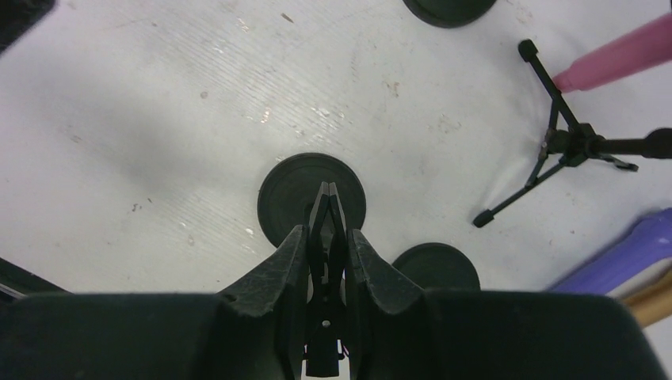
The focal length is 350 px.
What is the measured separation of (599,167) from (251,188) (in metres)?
0.394

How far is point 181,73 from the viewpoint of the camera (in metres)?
0.328

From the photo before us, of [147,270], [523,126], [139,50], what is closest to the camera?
[139,50]

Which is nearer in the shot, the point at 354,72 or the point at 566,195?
the point at 354,72

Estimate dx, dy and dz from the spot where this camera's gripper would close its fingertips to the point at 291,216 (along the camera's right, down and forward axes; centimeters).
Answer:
(-4.0, 0.9, 20.0)

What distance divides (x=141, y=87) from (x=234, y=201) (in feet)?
0.456

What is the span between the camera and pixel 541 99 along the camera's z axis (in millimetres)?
374

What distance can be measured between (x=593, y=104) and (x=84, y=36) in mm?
528

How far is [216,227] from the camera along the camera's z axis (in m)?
0.351

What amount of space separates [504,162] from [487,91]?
0.263ft

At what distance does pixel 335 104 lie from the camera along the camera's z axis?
34.9cm

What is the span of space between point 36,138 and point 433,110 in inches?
15.34

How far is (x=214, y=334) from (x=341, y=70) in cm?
33.9

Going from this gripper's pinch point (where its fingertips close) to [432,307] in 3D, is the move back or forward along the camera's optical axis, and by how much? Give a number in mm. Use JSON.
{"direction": "back", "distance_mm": 117}

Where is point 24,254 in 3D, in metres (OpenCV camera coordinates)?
(-0.303, 0.064, 0.333)

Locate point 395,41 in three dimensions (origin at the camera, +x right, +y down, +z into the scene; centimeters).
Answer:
(6.3, -15.0, 34.8)

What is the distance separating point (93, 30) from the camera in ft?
1.030

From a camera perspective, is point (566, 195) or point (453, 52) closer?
point (453, 52)

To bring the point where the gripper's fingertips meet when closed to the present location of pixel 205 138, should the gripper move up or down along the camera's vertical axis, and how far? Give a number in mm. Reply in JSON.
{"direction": "up", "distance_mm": 68}

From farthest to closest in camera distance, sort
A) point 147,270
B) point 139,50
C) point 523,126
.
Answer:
point 523,126
point 147,270
point 139,50

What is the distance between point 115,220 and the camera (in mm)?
339

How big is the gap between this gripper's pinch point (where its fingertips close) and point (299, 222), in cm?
20.5

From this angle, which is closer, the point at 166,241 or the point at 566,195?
the point at 166,241

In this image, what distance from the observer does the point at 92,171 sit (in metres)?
0.330

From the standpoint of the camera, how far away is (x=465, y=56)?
358 millimetres

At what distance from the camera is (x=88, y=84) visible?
32.0 cm

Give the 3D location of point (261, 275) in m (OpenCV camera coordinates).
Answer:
(-0.019, 0.022, 0.089)
